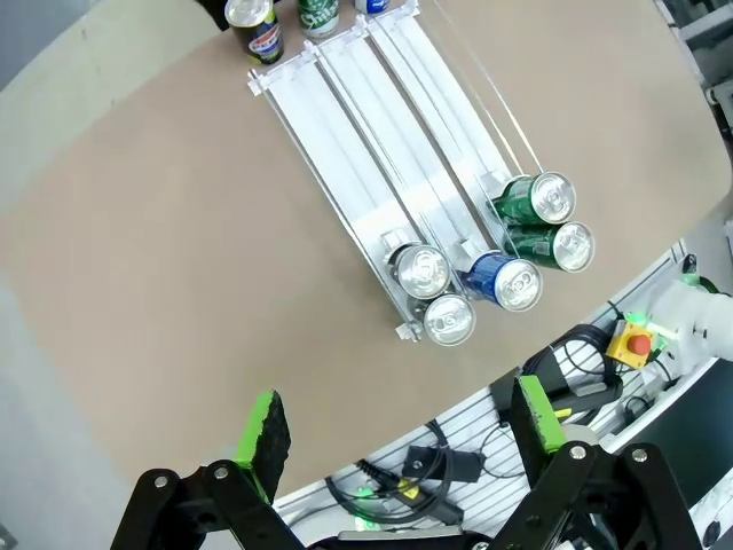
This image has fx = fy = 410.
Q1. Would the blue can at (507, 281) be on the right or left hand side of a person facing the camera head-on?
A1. left

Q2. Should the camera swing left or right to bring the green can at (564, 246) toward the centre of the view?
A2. right

